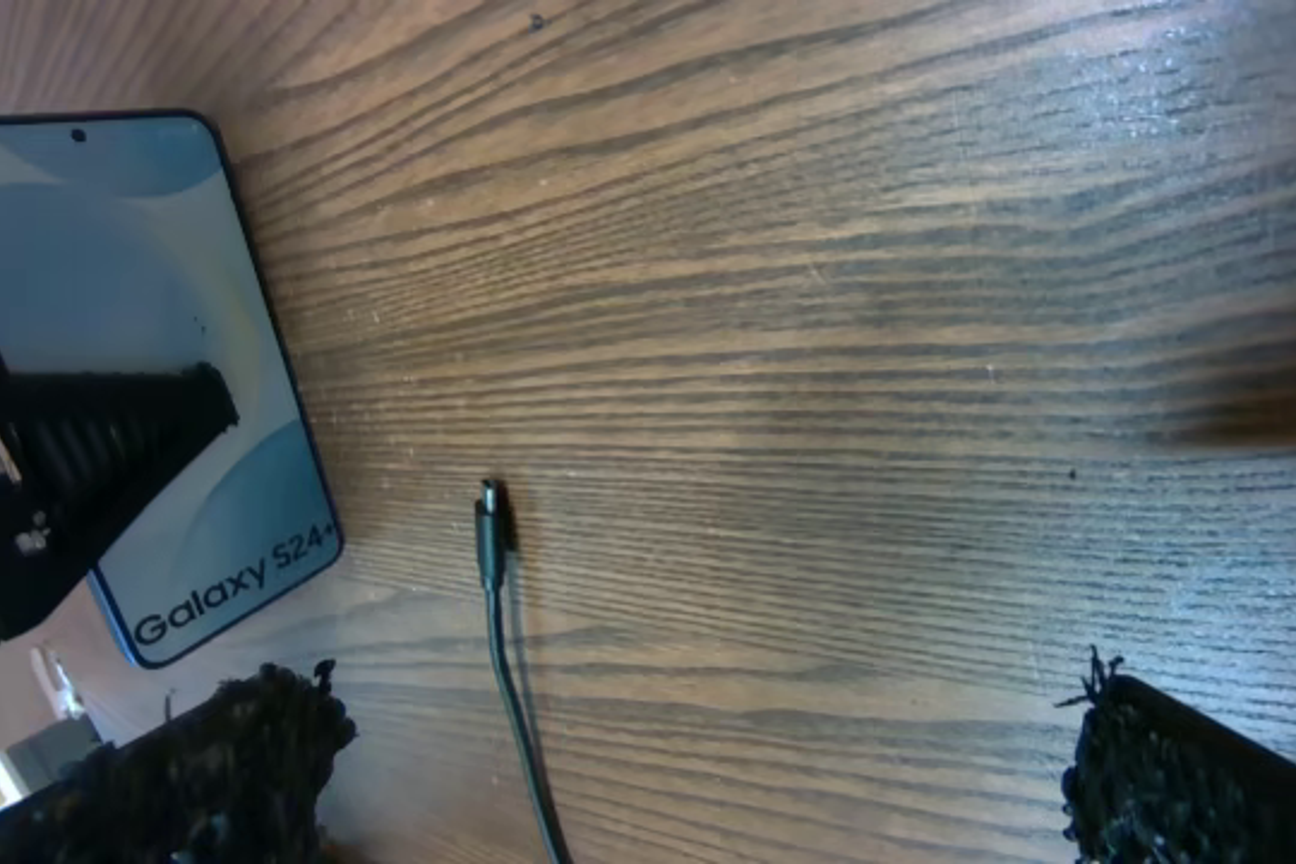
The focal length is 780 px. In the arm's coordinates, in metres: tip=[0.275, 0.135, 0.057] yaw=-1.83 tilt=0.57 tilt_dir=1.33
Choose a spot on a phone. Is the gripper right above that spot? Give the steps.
Phone: pixel (104, 253)
Going straight down, the gripper lands at: (912, 481)
Error right in the picture: about -0.222 m
Error up in the picture: about 0.025 m
Picture right, in the arm's axes = (cos(yaw), sin(yaw)) = (cos(-1.83), sin(-1.83)) = (-0.256, -0.967)
Picture up, in the arm's axes = (-sin(yaw), cos(yaw)) = (0.967, -0.256)
Move = error right * picture right + error up * picture up = -0.222 * (-0.256, -0.967) + 0.025 * (0.967, -0.256) = (0.081, 0.208) m
Target = tip + move = (0.275, 0.135) + (0.081, 0.208) = (0.356, 0.343) m
Distance to move = sqrt(0.081^2 + 0.208^2) = 0.223 m
Lined up (within 0.02 m)? 0.223 >= 0.02, so no
